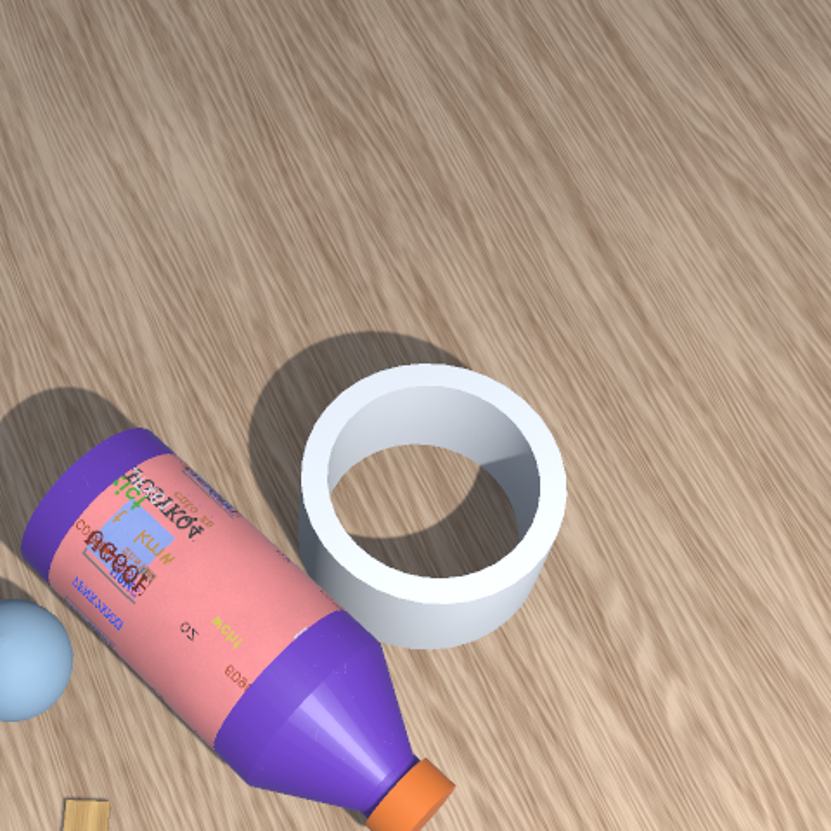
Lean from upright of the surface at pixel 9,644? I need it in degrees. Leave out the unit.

82

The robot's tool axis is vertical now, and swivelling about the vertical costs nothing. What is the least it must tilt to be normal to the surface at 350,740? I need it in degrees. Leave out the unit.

32

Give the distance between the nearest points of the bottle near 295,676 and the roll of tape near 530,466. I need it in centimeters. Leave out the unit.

0.8

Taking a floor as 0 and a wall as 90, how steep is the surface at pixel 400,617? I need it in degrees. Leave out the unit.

90

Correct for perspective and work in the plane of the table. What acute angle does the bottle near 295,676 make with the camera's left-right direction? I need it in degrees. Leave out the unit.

42

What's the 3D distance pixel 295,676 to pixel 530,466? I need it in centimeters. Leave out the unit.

12.6

